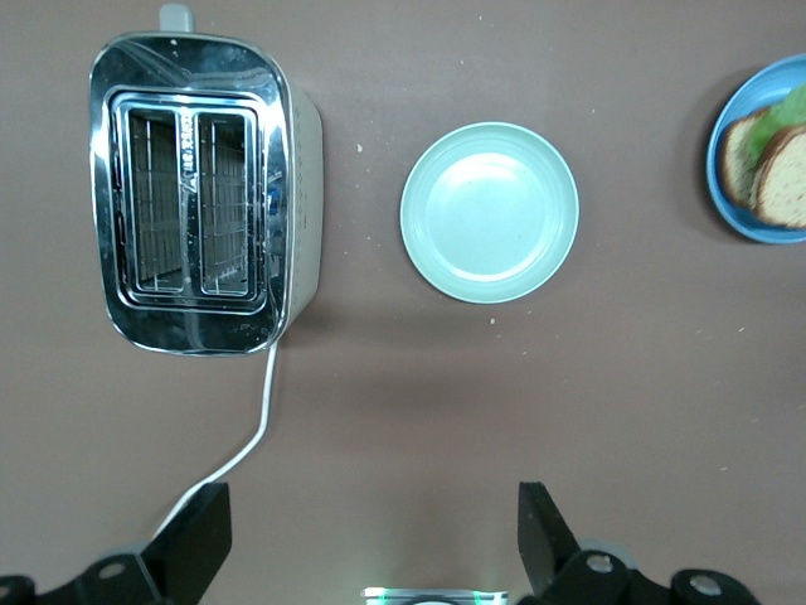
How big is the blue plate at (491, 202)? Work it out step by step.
Real size ≈ 19.8 cm
Edges: (489, 122), (489, 303)
Size in pixels = 303 - 122 = 181 px
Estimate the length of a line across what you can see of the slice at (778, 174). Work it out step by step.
Real size ≈ 9.8 cm
Edges: (778, 131), (778, 224)
Size in pixels = 224 - 131 = 93 px
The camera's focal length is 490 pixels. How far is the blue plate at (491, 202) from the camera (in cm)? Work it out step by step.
Depth = focal length · real size / size in pixels = 490 · 19.8 / 181 = 53.6 cm
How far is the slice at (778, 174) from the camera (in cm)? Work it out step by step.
Depth = focal length · real size / size in pixels = 490 · 9.8 / 93 = 51.6 cm
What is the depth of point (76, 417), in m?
0.607
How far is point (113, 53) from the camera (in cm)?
35.1
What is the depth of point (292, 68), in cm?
52.4
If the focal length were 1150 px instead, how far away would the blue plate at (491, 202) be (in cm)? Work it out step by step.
Depth = focal length · real size / size in pixels = 1150 · 19.8 / 181 = 125.8 cm
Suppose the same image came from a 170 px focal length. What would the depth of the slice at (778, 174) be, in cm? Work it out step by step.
Depth = focal length · real size / size in pixels = 170 · 9.8 / 93 = 17.9 cm
